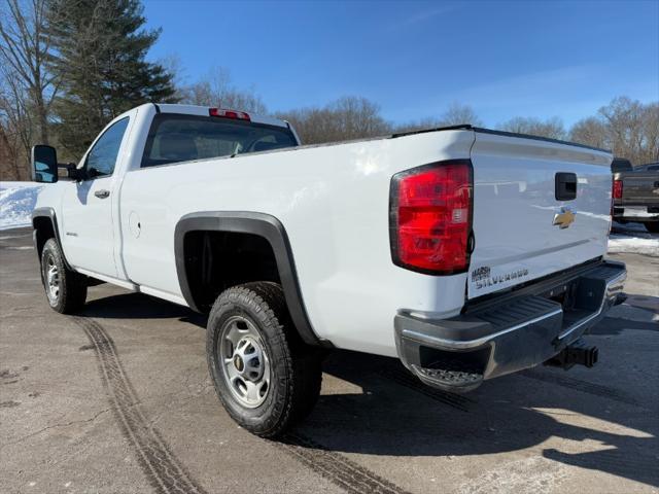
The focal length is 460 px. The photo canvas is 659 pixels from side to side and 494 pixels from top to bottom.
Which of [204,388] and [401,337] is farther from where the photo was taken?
[204,388]

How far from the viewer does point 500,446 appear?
2.59 m

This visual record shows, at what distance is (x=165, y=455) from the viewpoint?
8.32 feet

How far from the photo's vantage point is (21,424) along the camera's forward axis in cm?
289

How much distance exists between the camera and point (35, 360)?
12.9 ft

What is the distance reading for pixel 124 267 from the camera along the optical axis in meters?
3.73

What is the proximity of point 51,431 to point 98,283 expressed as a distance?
2.75 metres

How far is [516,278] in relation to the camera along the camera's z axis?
234 cm

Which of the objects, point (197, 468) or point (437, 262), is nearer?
point (437, 262)

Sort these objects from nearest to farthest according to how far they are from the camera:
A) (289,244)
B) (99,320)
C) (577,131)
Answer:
(289,244) < (99,320) < (577,131)

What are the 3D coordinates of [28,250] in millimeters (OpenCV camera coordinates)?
(-7029, 84, 10719)

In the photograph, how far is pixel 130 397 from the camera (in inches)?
127

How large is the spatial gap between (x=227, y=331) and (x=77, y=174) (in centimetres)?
258

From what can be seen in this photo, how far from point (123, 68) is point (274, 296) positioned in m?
30.0

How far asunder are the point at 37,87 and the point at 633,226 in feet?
106

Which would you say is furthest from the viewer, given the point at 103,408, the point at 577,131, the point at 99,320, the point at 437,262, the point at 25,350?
the point at 577,131

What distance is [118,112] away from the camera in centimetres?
2791

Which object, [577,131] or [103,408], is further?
[577,131]

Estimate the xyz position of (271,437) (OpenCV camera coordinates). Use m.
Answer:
(-0.33, 1.09, 2.63)

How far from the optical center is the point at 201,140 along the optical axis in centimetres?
429

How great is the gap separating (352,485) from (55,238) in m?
4.35

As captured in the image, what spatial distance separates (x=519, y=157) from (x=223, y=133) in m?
2.97

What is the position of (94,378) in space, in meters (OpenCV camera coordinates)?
(-1.82, 1.02, 3.56)
